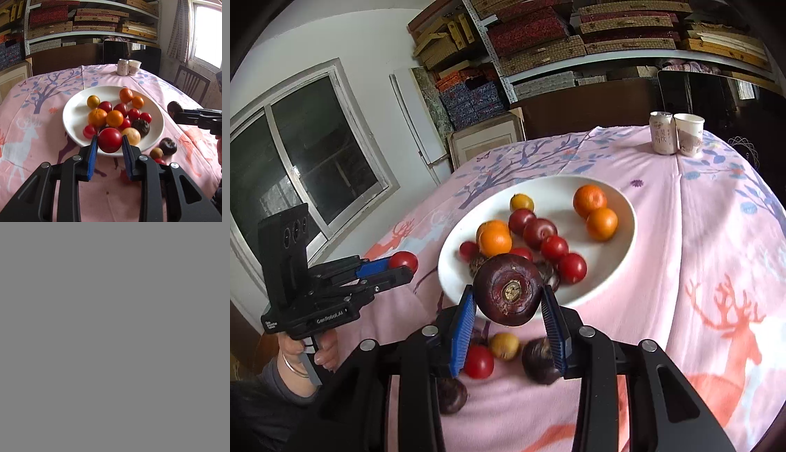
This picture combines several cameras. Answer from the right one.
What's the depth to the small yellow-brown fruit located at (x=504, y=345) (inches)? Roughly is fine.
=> ~7 inches
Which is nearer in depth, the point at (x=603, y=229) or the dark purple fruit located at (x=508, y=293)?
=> The dark purple fruit located at (x=508, y=293)
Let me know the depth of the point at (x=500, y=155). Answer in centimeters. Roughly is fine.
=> ~69 centimeters
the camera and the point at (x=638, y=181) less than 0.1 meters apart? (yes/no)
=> No
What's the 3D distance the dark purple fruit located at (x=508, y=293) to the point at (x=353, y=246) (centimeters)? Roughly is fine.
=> ~133 centimeters
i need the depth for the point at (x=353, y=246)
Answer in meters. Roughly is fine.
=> ~1.05 meters
